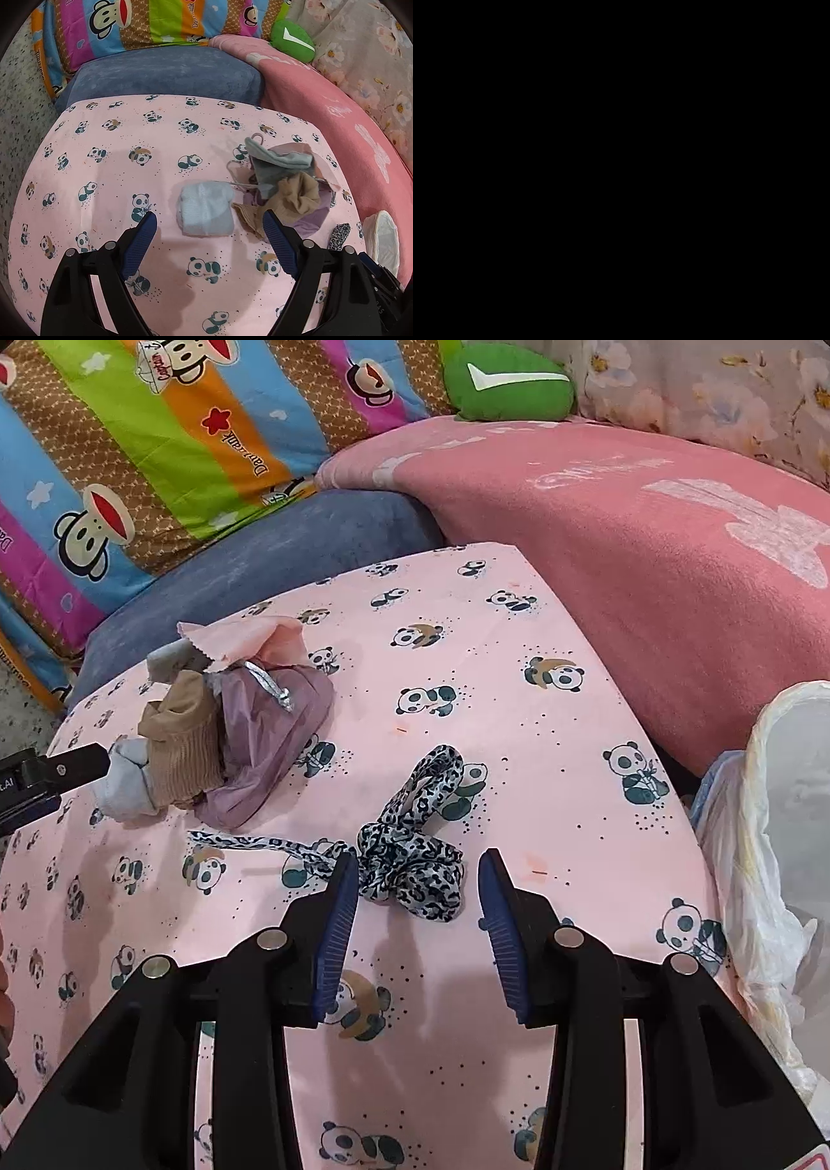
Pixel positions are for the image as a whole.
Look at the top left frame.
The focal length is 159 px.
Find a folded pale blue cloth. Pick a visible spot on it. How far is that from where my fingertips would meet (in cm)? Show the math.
Where the fingertips would meet: at (209, 211), depth ≈ 13.1 cm
Folded pale blue cloth: at (205, 208), depth ≈ 13.8 cm
Forward = object depth - fingertip depth = 13.8 - 13.1 = 0.7 cm
Right of the fingertips ≈ -0.4 cm
Down from the fingertips ≈ 0.0 cm
Straight-line distance = sqrt(forward^2 + right^2 + down^2) = sqrt(0.7^2 + (-0.4)^2 + 0.0^2) = 0.8 cm
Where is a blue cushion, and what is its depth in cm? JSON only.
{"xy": [168, 75], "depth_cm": 39.1}
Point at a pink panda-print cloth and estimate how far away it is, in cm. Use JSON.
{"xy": [116, 181], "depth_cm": 17.9}
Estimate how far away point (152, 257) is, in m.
0.138
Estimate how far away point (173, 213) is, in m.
0.170
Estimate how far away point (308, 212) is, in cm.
12.6
